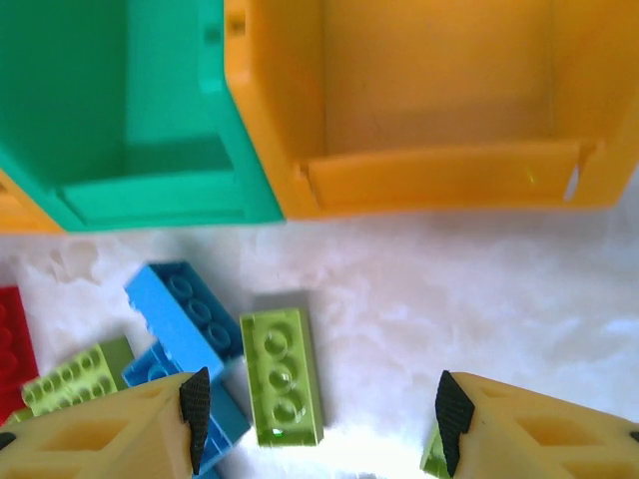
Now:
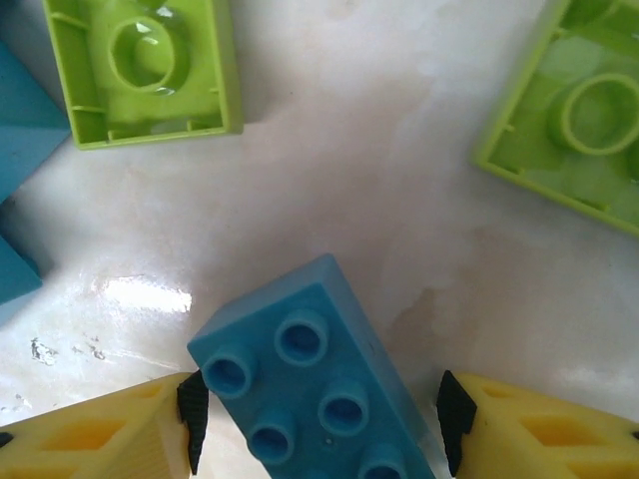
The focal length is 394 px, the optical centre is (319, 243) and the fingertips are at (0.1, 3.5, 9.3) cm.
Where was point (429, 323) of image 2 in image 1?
out of view
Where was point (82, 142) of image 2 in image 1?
[259, 442]
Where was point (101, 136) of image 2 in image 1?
[266, 441]
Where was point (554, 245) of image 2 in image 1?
out of view
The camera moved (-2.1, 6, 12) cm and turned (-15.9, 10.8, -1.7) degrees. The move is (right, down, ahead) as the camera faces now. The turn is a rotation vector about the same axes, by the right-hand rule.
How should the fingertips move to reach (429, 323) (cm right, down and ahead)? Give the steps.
In image 1: out of view, so can't triangulate
Estimated depth ≈ 9.1 cm
Right of the camera = (x − centre x) × depth / focal length = (429 − 319) × 9.1 / 394 = 2.5 cm
Down from the camera = (y − centre y) × depth / focal length = (323 − 243) × 9.1 / 394 = 1.8 cm
Offset = (right, down, depth) − fingertips = (2.5, 1.8, 9.1) − (0.1, 3.5, 9.3) = (2.4, -1.7, -0.2) cm
Would closing now pinch that exact spot? maybe
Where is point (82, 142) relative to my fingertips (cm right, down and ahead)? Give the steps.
In image 1: (259, 442)
Lens distortion: small
Without the rotation = (259, 442) rotated by (15.9, -10.8, 1.7) degrees = (185, 322)
Disparity in y = 322 − 142 = 180 px
Pixels from centre = 322 − 243 = 79 px
Depth = (focal length × move down − pixels from centre × move ahead) / disparity = (394 × 6 − 79 × 12) / 180 = (2364 − 948) / 180 = 1416 / 180 = 7.9 cm
Right of the camera = (x − centre x) × depth / focal length = (82 − 319) × 7.9 / 394 = -4.8 cm
Down from the camera = (y − centre y) × depth / focal length = (142 − 243) × 7.9 / 394 = -2.0 cm
Offset = (right, down, depth) − fingertips = (-4.8, -2.0, 7.9) − (0.1, 3.5, 9.3) = (-4.9, -5.5, -1.4) cm
Would closing now pinch that exact spot? no
